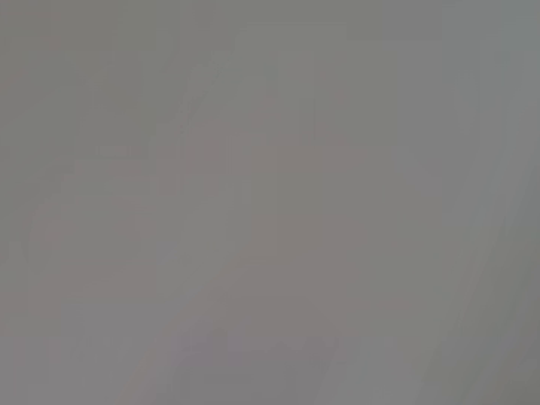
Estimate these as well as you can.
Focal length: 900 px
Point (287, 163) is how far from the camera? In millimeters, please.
around 420 mm
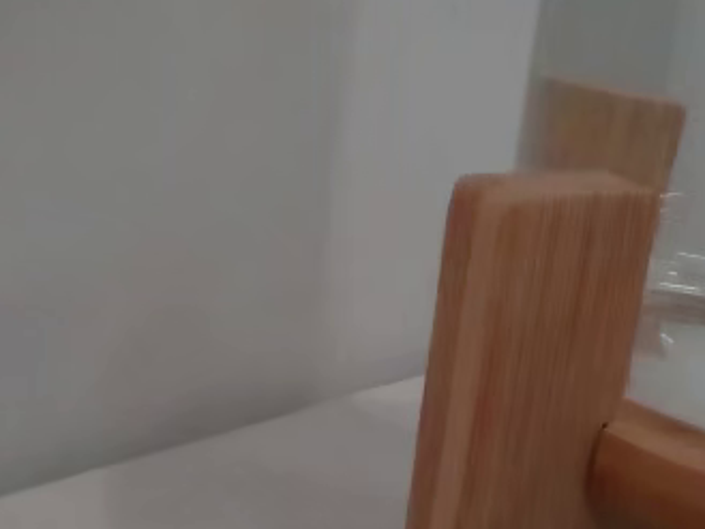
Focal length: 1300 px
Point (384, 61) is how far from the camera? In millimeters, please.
around 453 mm
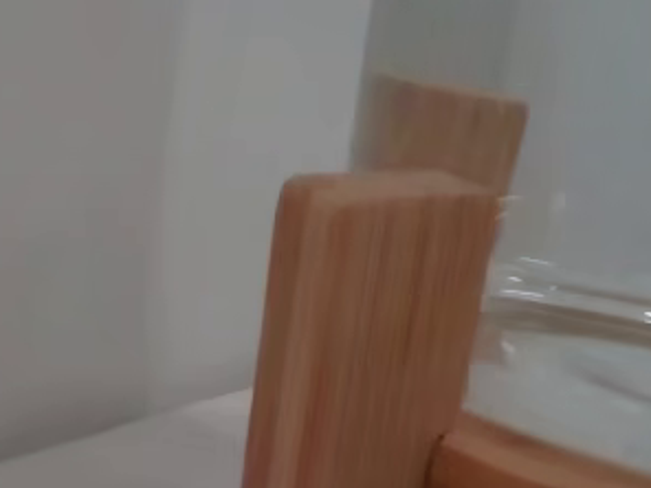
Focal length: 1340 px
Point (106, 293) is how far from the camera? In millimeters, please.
around 440 mm
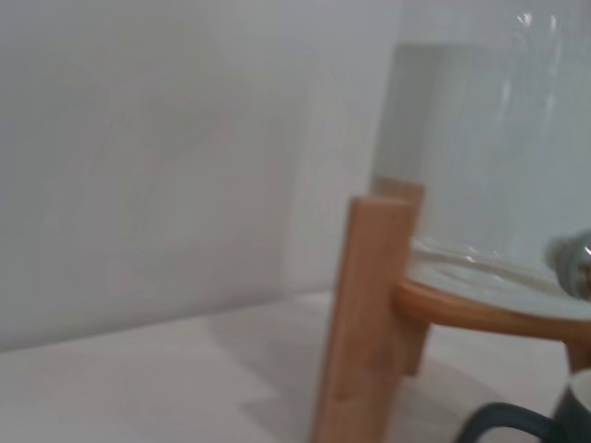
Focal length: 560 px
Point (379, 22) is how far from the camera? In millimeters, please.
around 525 mm
